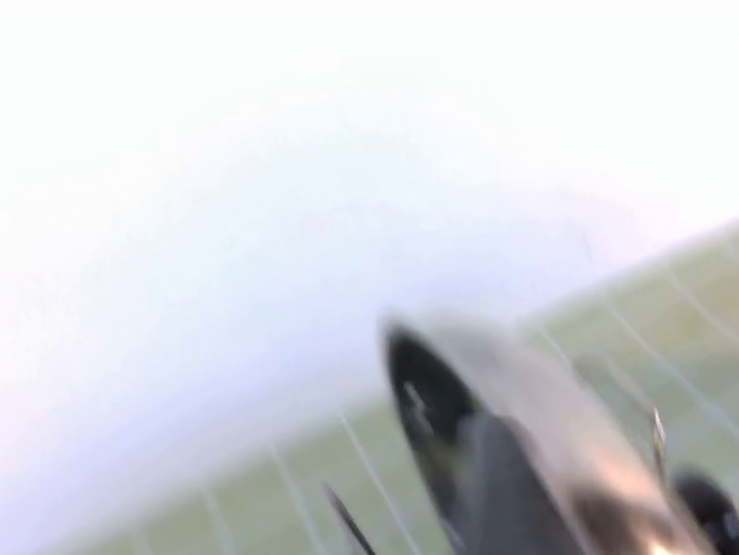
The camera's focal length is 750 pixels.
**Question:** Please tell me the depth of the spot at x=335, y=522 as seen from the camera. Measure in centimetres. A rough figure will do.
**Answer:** 49 cm.

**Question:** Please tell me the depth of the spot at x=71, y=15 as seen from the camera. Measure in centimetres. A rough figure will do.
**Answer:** 33 cm.

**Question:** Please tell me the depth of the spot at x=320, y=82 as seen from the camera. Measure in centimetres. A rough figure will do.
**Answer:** 39 cm.

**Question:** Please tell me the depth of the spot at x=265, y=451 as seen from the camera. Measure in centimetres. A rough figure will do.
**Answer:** 55 cm.

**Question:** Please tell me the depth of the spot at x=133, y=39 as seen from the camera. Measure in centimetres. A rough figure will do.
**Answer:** 34 cm.

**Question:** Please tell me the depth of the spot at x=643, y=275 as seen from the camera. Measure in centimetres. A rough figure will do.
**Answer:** 60 cm.

